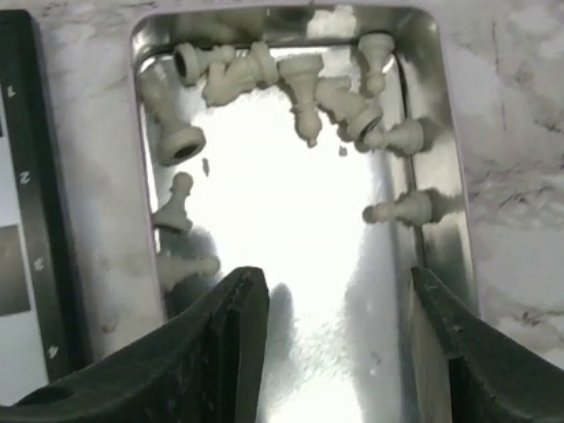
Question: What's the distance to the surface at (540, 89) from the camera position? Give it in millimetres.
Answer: 279mm.

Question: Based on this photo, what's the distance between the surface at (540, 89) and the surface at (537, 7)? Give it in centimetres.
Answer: 4.2cm.

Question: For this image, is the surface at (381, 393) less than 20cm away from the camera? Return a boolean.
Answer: False

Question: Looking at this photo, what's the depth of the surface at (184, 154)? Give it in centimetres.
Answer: 24.1cm.

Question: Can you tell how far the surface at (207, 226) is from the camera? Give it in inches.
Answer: 9.8in.

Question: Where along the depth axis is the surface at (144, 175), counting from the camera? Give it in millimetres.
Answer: 241mm.

